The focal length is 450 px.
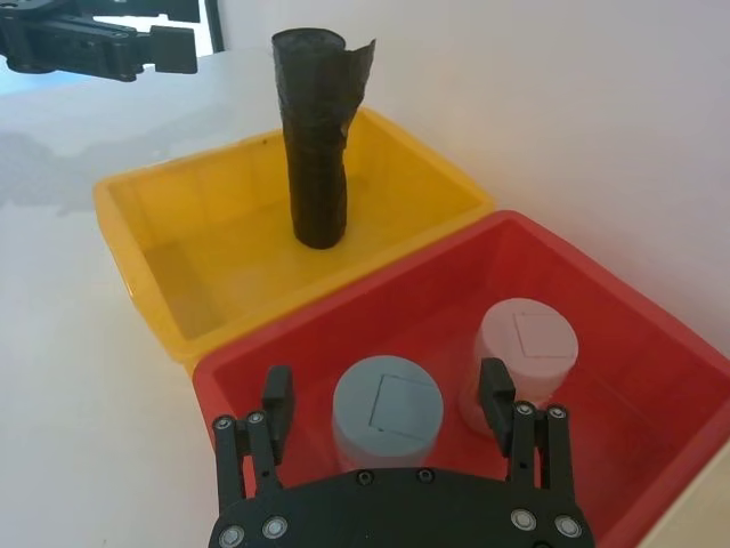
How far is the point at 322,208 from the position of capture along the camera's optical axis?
13.77 inches

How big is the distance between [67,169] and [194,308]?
0.24 m

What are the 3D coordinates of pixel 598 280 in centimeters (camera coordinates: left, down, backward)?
(-14.6, 0.4, -28.0)

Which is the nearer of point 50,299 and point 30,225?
point 50,299

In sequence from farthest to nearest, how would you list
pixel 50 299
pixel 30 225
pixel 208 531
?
pixel 30 225 > pixel 50 299 > pixel 208 531

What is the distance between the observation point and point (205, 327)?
0.32 meters

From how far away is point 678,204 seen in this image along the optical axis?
0.29 m

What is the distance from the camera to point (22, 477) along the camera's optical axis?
0.25 metres

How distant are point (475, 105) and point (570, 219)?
5.00 inches

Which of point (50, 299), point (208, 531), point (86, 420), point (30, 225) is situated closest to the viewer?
point (208, 531)

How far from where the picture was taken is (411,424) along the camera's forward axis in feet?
0.64

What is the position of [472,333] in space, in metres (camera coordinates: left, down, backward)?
(-0.078, 0.044, -0.329)

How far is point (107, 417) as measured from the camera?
27.5cm

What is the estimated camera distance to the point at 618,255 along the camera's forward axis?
33.4 cm

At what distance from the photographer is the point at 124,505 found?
243 mm

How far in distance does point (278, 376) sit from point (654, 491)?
167 millimetres

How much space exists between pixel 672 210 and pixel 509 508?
27.1 cm

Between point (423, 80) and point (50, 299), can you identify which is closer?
point (50, 299)

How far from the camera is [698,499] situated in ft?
0.84

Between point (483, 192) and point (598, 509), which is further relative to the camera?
point (483, 192)

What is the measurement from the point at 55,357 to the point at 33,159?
26.4 cm

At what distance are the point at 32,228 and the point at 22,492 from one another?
233 mm

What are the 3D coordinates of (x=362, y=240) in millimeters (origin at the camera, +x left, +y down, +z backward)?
(3, -28, -390)
